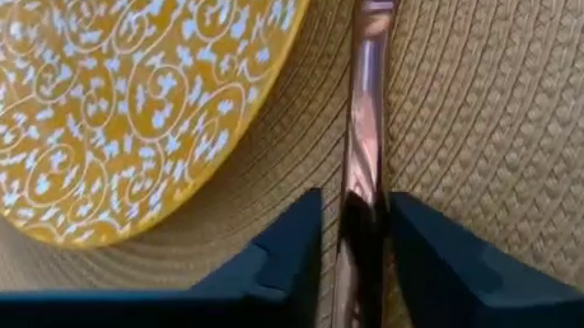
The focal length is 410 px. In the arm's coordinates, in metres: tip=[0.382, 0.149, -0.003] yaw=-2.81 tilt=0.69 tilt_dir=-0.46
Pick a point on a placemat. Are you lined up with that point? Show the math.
Placemat: pixel (524, 98)
Going straight down, the gripper lands at: (360, 207)
Offset right in the image ~ 0.040 m
Offset up in the image ~ 0.026 m
Image right, in the arm's axes = (cos(yaw), sin(yaw)) = (cos(-2.81), sin(-2.81)) = (-0.946, -0.326)
Image up, in the arm's axes = (-sin(yaw), cos(yaw)) = (0.326, -0.946)
Move = offset right * image right + offset up * image up = 0.040 * (-0.946, -0.326) + 0.026 * (0.326, -0.946) = (-0.029, -0.038) m
New position = tip + move = (0.382, 0.149) + (-0.029, -0.038) = (0.353, 0.111) m
Length of the move = sqrt((-0.029)**2 + (-0.038)**2) = 0.048 m
Lined up (within 0.02 m)? 0.048 >= 0.02, so no
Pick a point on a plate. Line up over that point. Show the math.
Plate: pixel (131, 48)
Going straight down, the gripper lands at: (360, 207)
Offset right in the image ~ -0.098 m
Offset up in the image ~ 0.059 m
Image right, in the arm's axes = (cos(yaw), sin(yaw)) = (cos(-2.81), sin(-2.81)) = (-0.946, -0.326)
Image up, in the arm's axes = (-sin(yaw), cos(yaw)) = (0.326, -0.946)
Move = offset right * image right + offset up * image up = -0.098 * (-0.946, -0.326) + 0.059 * (0.326, -0.946) = (0.112, -0.024) m
New position = tip + move = (0.382, 0.149) + (0.112, -0.024) = (0.494, 0.125) m
Length of the move = sqrt(0.112**2 + (-0.024)**2) = 0.115 m
Lined up before moving (within 0.02 m)? 0.115 >= 0.02, so no
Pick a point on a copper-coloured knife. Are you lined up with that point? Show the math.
Copper-coloured knife: pixel (368, 123)
Going straight down, the gripper lands at: (360, 207)
Offset right in the image ~ 0.004 m
Offset up in the image ~ 0.022 m
Image right, in the arm's axes = (cos(yaw), sin(yaw)) = (cos(-2.81), sin(-2.81)) = (-0.946, -0.326)
Image up, in the arm's axes = (-sin(yaw), cos(yaw)) = (0.326, -0.946)
Move = offset right * image right + offset up * image up = 0.004 * (-0.946, -0.326) + 0.022 * (0.326, -0.946) = (0.003, -0.022) m
New position = tip + move = (0.382, 0.149) + (0.003, -0.022) = (0.385, 0.127) m
Length of the move = sqrt(0.003**2 + (-0.022)**2) = 0.022 m
Lined up (within 0.02 m)? 0.022 >= 0.02, so no
